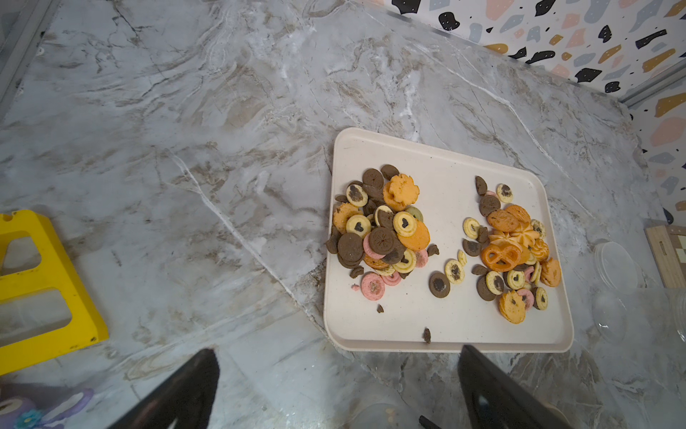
How far forward is the cookies at (382,230), measured from the fingertips along where the gripper points, in mm?

It's 184 mm.

Relative to the hand, does the tray at (445,327) fall on the left or right?

My answer: right.

Would the tool's pointing direction hit within 30 mm of the cookies at (382,230)?

no

How far in front of the end effector tip, along its axis, is the tray at (445,327), in mm?

That'd be 157 mm.

